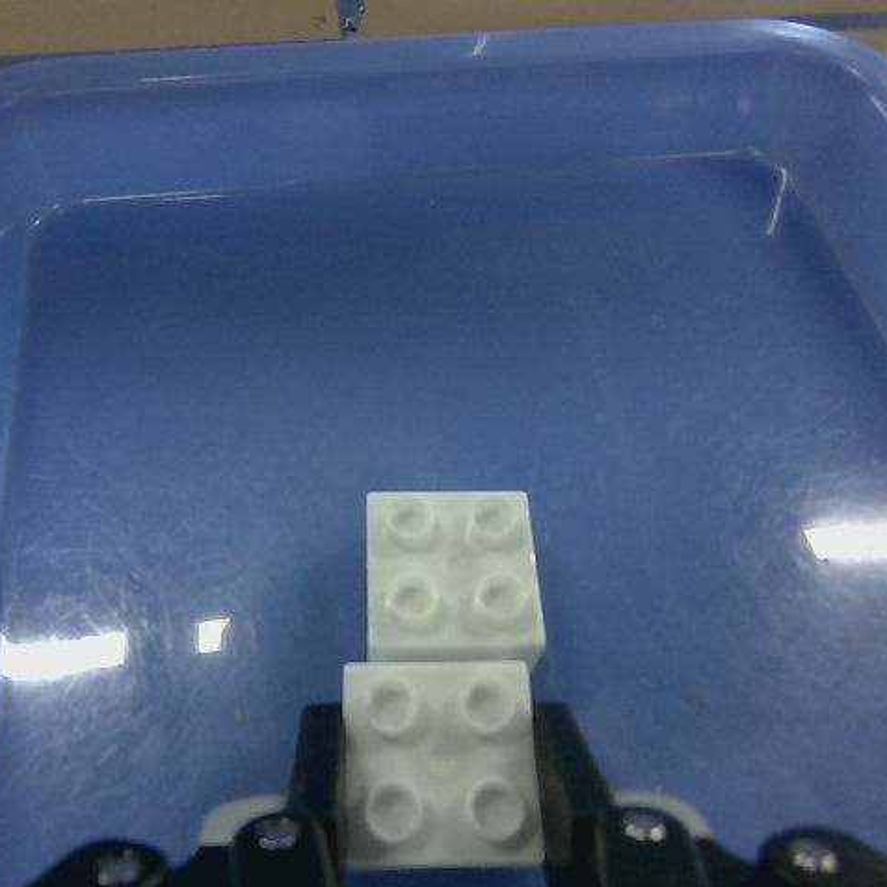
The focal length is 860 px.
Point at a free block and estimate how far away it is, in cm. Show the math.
Position in the image: (452, 579)
Edge pixels: (367, 577), (538, 577)
Apparent size = 538 - 367 = 171 px
True size ≈ 3.2 cm
Distance from the camera = focal length × true size / apparent size = 860 × 3.2 / 171 = 16.1 cm
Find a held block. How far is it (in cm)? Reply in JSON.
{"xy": [441, 763], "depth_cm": 14.1}
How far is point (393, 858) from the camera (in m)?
0.134
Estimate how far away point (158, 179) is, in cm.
24.1
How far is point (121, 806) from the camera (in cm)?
15.8
